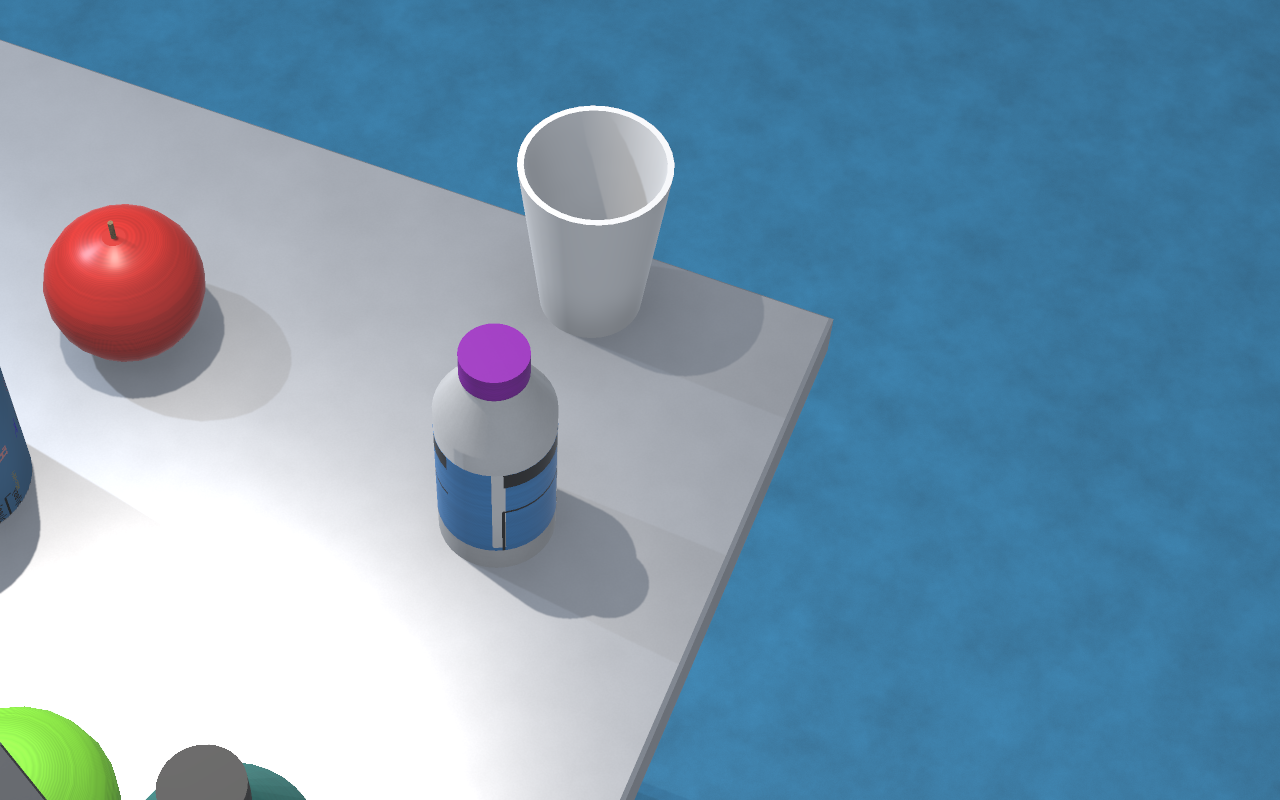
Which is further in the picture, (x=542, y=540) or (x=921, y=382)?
(x=921, y=382)

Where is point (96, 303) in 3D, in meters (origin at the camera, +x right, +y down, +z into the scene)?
(-0.244, -0.043, 0.986)

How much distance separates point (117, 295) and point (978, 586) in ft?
3.855

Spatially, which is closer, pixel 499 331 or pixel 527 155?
pixel 499 331

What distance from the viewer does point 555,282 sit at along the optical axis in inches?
40.22

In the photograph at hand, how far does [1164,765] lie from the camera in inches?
75.15

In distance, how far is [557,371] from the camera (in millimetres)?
1044

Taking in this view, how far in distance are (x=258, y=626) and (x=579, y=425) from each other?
177mm

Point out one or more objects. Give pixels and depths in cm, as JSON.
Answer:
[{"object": "bottle", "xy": [495, 450], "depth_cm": 90.6}]

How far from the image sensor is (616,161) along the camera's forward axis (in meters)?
1.029

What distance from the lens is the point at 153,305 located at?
3.254ft

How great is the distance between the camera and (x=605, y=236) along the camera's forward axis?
97.8 centimetres

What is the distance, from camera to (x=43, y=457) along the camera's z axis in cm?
100.4

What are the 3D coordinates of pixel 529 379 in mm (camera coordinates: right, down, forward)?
(-46, -8, 905)

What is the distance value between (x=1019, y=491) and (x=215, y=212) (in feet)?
3.749

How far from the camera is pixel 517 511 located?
3.101 feet

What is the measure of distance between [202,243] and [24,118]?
0.415 feet
